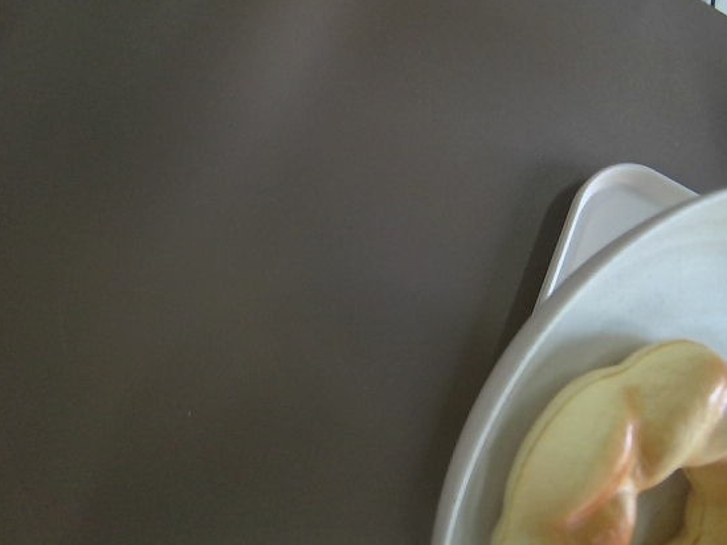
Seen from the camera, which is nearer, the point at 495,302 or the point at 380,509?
the point at 380,509

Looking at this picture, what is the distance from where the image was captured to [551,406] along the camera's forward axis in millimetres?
175

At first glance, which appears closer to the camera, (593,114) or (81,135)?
(81,135)

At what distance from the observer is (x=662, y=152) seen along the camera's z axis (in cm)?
34.3

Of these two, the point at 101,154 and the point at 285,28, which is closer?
the point at 101,154

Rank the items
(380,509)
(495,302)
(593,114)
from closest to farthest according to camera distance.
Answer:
1. (380,509)
2. (495,302)
3. (593,114)

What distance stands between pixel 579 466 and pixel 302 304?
0.523ft

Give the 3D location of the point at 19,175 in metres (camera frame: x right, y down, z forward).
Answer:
(-0.151, -0.043, 0.276)

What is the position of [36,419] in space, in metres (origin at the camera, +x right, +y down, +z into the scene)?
(-0.139, 0.063, 0.267)

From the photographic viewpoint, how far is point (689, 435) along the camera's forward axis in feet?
0.564

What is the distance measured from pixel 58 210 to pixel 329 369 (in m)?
0.140

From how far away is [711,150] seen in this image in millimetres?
351

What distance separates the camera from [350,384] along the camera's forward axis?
0.296 metres

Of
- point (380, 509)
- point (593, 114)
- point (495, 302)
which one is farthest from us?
point (593, 114)

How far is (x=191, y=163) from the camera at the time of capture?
291 millimetres

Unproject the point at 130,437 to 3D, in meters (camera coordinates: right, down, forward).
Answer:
(-0.102, 0.072, 0.274)

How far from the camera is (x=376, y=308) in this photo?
0.302 m

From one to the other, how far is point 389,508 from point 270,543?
2.25 inches

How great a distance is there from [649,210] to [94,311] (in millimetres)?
289

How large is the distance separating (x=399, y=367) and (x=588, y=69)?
197mm

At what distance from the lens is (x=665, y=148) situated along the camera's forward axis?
344 mm

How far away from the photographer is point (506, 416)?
0.171 metres
